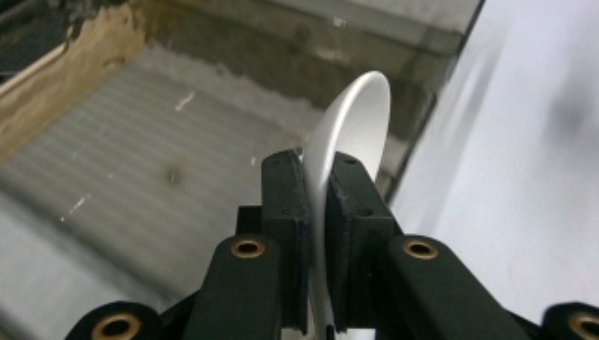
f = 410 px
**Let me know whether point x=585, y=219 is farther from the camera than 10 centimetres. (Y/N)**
Y

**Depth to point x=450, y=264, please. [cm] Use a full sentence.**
Measured from the camera, point x=450, y=264 is 6.8 centimetres away.

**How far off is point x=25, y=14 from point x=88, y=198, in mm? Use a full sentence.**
Taking depth into account, point x=88, y=198 and point x=25, y=14 are 136 millimetres apart.

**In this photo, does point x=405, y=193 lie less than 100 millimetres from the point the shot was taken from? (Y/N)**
N

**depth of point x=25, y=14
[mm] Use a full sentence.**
The distance from the camera to point x=25, y=14 is 260 millimetres.

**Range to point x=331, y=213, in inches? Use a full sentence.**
In camera coordinates, point x=331, y=213 has a depth of 3.5 inches.

